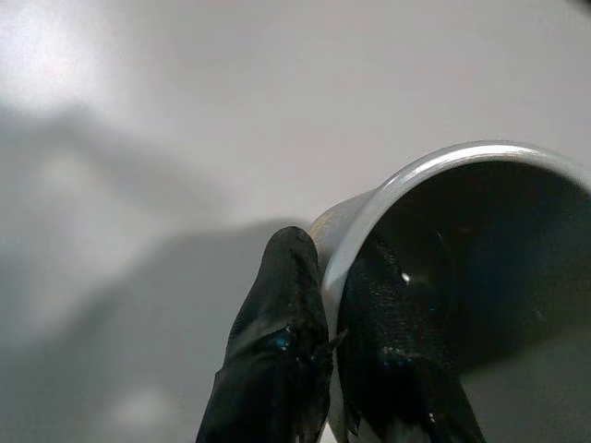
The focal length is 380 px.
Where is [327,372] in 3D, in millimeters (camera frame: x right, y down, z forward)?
(5, 27, 65)

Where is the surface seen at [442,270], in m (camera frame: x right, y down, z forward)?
(0.060, 0.022, 0.155)

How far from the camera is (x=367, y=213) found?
7.5 centimetres

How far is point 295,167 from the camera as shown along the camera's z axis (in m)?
0.188

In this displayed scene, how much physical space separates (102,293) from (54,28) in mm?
120

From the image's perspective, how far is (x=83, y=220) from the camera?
153 mm

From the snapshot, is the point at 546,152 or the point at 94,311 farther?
the point at 94,311

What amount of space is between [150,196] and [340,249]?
4.54 inches

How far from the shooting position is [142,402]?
0.471ft

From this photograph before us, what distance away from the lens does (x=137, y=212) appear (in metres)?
0.160

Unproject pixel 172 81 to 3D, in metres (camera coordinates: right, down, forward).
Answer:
(-0.059, -0.065, 0.180)

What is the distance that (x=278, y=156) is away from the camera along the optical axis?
0.187 meters

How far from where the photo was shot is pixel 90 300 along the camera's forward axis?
14.7 centimetres

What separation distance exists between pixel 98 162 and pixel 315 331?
13.8 centimetres

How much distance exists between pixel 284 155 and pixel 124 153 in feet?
0.241

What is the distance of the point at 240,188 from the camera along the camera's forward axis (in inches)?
6.95

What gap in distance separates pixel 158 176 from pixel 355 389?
133 millimetres

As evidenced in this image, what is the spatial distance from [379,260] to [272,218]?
0.109 m

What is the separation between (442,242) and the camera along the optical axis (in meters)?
0.147

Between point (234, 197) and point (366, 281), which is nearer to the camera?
point (366, 281)

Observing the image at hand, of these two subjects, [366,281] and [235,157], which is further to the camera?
[235,157]
